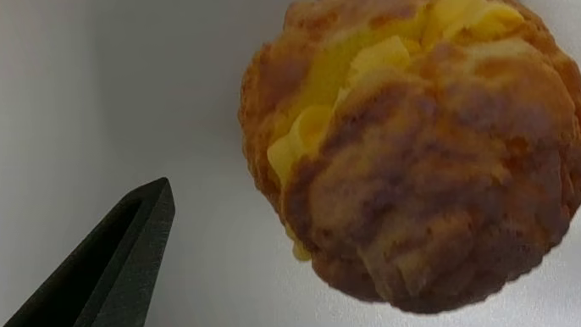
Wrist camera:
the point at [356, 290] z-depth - 11.5 centimetres.
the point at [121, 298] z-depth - 9.3 centimetres.
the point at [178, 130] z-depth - 16.0 centimetres.
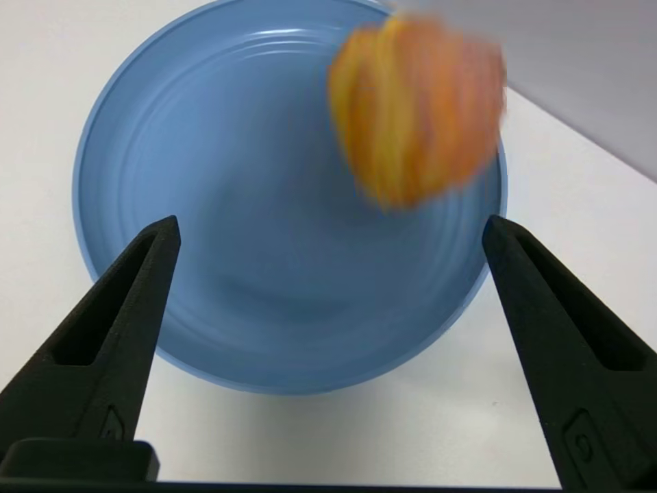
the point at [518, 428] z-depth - 21.5 centimetres.
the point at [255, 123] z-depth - 24.6 centimetres.
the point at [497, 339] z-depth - 22.6 centimetres.
